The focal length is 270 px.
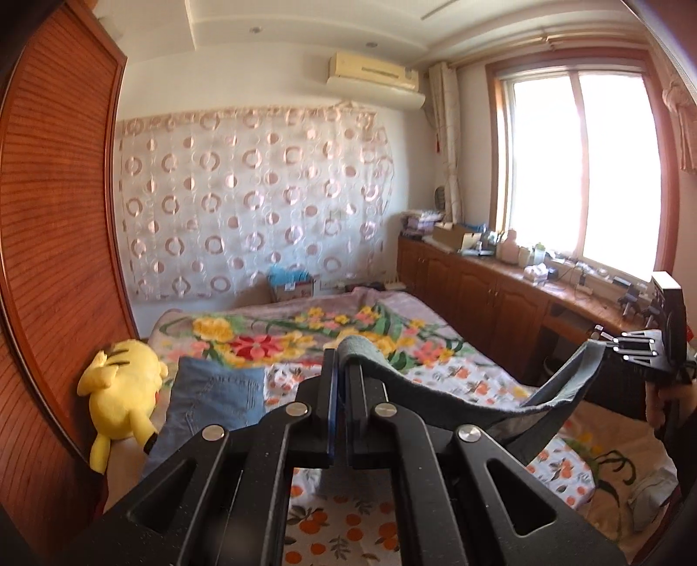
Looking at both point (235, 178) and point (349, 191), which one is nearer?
point (235, 178)

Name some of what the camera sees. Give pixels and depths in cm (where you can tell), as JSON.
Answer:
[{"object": "floral blanket", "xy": [269, 335], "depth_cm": 120.3}, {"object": "wooden wardrobe", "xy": [56, 218]}, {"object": "yellow plush toy", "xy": [123, 383], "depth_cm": 51.8}, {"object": "cluttered wooden cabinet", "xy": [488, 291], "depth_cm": 155.4}]

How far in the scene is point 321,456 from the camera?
0.066 m

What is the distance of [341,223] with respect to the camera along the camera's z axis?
216.2 cm

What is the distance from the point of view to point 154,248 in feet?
5.473

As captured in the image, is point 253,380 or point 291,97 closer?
point 253,380

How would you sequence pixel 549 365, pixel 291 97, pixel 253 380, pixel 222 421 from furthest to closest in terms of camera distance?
pixel 291 97 > pixel 549 365 > pixel 253 380 > pixel 222 421

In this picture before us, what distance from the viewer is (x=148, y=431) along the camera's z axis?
450 millimetres

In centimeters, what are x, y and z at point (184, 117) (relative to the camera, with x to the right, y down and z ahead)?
(-116.9, -130.0, 142.2)

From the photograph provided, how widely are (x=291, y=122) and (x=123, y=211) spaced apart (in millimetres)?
1473

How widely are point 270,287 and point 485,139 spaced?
2149mm

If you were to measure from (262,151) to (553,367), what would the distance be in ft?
8.266

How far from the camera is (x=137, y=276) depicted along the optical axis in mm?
1667

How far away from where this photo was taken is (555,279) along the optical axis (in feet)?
4.278

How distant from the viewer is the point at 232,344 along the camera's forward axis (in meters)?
1.102

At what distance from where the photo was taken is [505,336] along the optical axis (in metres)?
1.433

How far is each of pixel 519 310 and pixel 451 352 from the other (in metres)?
0.615

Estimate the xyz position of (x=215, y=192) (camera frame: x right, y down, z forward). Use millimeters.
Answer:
(-931, -735, 1726)
